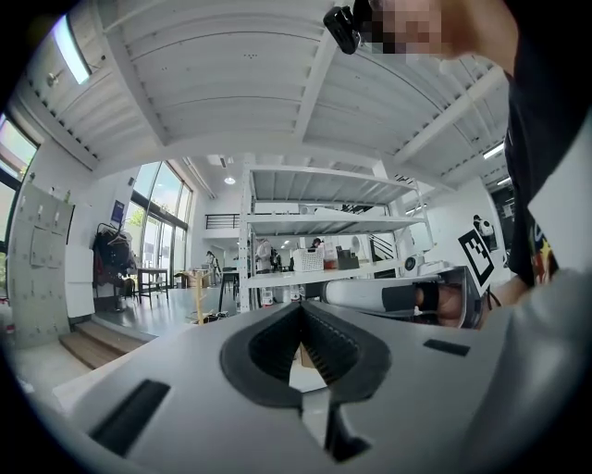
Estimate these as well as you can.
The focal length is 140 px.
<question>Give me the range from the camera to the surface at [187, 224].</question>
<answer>Looks like 5285 millimetres.</answer>
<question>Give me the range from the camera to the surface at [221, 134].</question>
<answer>Looks like 1538 millimetres.</answer>
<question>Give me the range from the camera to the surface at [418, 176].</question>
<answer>Looks like 2355 millimetres.</answer>
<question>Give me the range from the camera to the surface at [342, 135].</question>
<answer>Looks like 1834 millimetres.</answer>
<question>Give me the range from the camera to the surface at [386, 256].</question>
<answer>Looks like 5112 millimetres.</answer>
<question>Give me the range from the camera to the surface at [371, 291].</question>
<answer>Looks like 105 millimetres.</answer>
